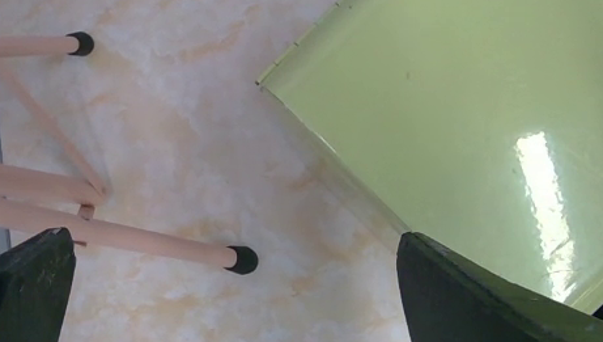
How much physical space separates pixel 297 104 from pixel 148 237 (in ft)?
0.471

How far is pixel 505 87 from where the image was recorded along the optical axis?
0.717ft

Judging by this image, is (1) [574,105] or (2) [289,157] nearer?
(1) [574,105]

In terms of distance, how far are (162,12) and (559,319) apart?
425 millimetres

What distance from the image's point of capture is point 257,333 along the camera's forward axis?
401 millimetres

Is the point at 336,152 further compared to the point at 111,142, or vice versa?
the point at 111,142

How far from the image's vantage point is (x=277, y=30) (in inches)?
17.40

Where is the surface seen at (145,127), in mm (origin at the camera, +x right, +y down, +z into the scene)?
(-125, -35, 442)

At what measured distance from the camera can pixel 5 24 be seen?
0.479m

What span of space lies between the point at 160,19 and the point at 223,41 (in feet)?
0.196

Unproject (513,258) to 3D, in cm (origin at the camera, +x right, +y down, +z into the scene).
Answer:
(7.5, 3.2, 21.4)

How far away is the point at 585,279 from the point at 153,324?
30.0 cm

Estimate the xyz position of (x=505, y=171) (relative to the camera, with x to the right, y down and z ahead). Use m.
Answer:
(0.073, 0.000, 0.216)

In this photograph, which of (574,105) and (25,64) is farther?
(25,64)

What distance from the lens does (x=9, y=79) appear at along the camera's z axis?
13.13 inches

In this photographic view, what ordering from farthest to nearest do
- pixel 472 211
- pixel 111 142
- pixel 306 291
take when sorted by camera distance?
1. pixel 111 142
2. pixel 306 291
3. pixel 472 211

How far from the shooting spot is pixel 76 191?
1.270ft

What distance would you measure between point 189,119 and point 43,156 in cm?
13.1

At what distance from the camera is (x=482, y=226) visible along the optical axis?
8.44 inches

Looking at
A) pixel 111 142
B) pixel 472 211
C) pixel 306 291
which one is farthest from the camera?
pixel 111 142

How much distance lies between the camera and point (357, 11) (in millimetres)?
224

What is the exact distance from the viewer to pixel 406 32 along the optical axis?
0.221 m

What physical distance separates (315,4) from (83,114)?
0.684 ft
